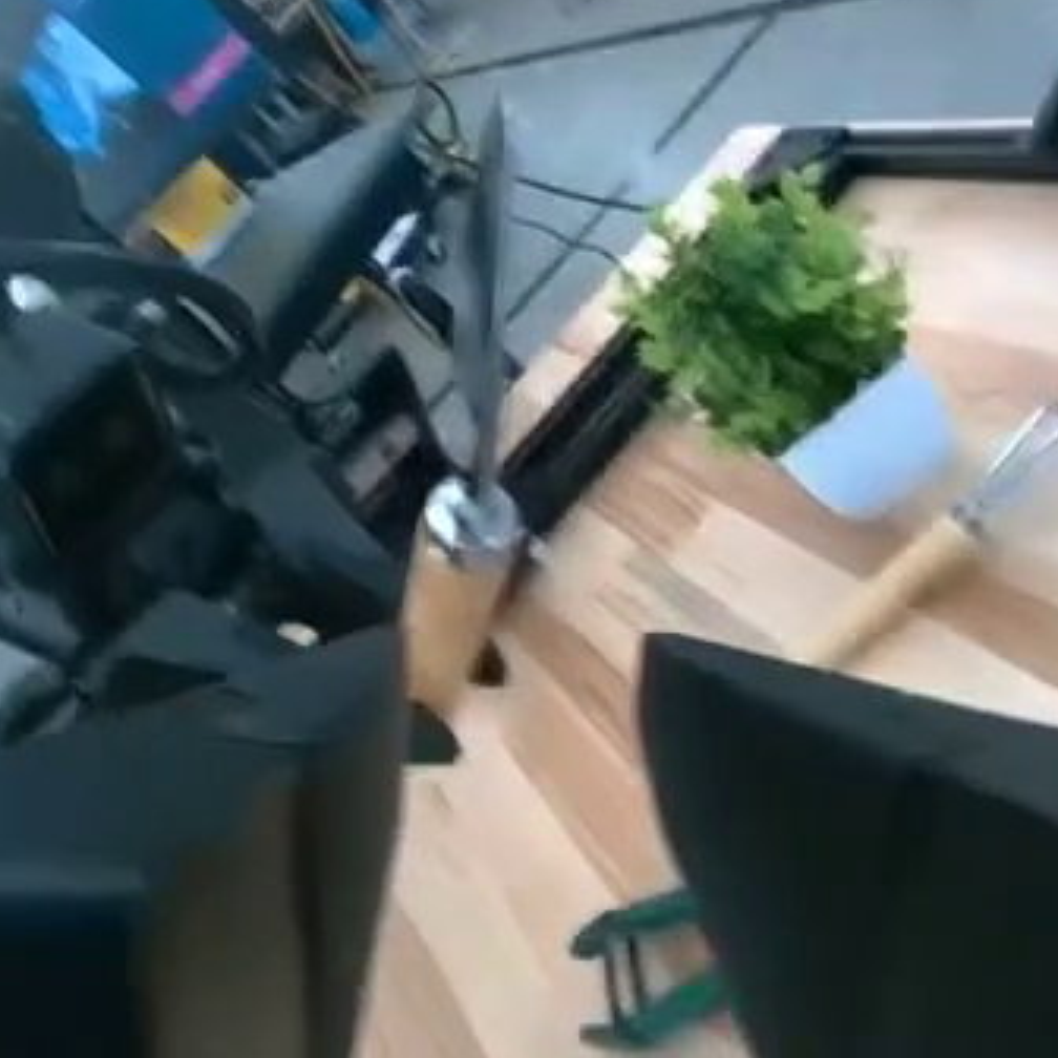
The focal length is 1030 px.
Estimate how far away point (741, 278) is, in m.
0.40
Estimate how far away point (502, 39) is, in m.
4.95
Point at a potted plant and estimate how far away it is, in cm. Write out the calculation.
Pixel: (766, 319)
Opposite edges: (706, 424), (892, 263)
Size in the image = sqrt((892 - 706)**2 + (424 - 263)**2) = 246 px
Real size ~ 9.3 cm
Distance from the camera = focal length * real size / size in the image = 1030 * 9.3 / 246 = 38.9 cm
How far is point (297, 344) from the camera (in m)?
0.97
